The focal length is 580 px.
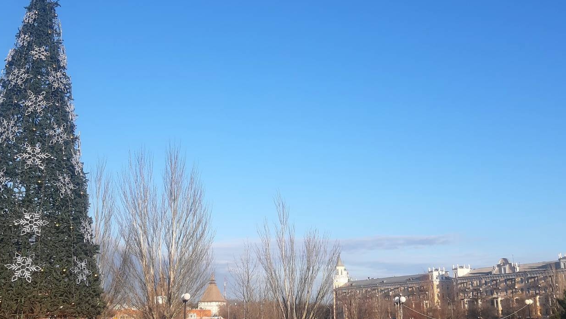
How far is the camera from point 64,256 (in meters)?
15.8

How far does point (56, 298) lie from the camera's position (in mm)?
15516

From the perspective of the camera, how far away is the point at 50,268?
50.8 ft

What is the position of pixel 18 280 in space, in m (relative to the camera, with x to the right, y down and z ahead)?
(-7.01, 3.20, 15.05)

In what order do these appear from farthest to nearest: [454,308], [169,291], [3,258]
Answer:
[454,308]
[169,291]
[3,258]

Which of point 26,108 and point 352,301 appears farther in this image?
point 352,301

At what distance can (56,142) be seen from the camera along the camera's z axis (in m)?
16.5

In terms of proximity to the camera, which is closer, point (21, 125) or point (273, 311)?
point (21, 125)

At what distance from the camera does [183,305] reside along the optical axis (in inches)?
1030

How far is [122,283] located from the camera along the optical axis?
101ft

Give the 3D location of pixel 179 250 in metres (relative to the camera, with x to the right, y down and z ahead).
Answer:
(-5.15, 4.55, 28.61)

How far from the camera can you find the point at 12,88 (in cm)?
1659

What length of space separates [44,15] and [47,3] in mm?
439

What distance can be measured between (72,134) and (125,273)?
49.2ft

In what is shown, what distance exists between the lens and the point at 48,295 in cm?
1544

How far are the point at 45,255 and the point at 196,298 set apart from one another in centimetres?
1751

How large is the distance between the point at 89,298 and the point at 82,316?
1.96 ft

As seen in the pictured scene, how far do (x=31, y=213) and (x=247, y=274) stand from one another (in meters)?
25.0

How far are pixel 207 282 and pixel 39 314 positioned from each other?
1754 centimetres

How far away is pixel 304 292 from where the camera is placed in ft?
109

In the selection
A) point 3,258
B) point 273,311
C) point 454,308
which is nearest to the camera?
point 3,258

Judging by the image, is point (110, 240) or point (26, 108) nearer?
point (26, 108)

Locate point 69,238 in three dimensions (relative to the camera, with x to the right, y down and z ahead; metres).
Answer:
(-6.02, 2.22, 16.09)
